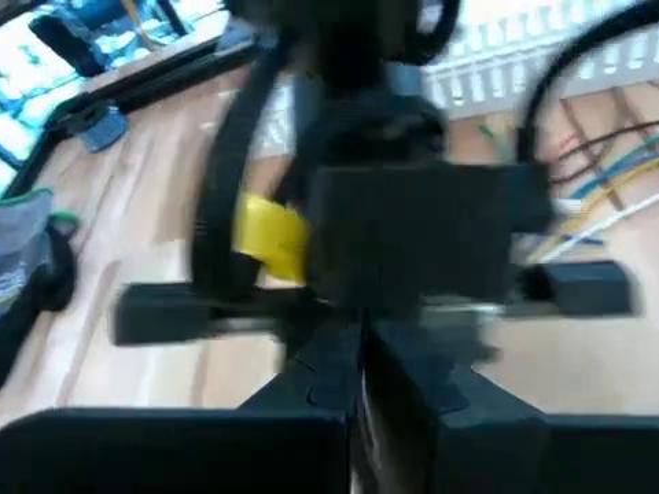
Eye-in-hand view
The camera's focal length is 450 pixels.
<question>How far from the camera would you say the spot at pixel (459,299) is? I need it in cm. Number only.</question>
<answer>12.4</answer>
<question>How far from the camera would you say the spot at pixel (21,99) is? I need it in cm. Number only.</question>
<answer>315.2</answer>
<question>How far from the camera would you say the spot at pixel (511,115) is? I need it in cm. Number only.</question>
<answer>33.6</answer>
